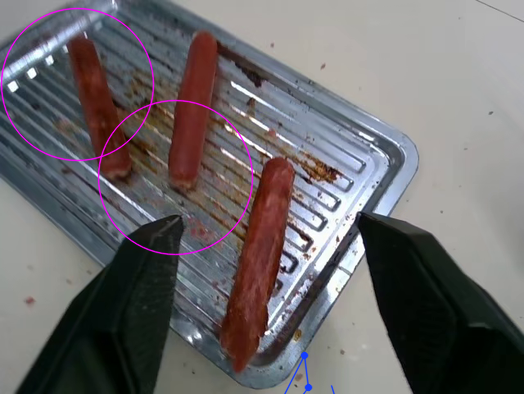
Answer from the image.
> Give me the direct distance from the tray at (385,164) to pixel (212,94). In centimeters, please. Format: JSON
{"result_cm": 11.4}
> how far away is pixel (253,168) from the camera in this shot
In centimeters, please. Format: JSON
{"result_cm": 18.7}
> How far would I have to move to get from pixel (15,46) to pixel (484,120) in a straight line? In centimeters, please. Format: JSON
{"result_cm": 31.1}
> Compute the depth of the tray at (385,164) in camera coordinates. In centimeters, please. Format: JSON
{"result_cm": 18.2}
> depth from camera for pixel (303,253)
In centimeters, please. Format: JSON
{"result_cm": 16.7}
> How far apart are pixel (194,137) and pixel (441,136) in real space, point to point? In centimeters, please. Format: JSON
{"result_cm": 14.8}
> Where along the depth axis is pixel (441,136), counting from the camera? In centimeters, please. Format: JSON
{"result_cm": 19.5}
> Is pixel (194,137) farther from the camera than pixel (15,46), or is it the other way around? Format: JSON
{"result": "pixel (15,46)"}
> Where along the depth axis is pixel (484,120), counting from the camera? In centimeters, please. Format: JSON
{"result_cm": 19.9}
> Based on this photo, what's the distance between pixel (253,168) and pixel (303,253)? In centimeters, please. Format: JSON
{"result_cm": 5.6}
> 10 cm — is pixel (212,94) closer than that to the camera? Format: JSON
{"result": false}
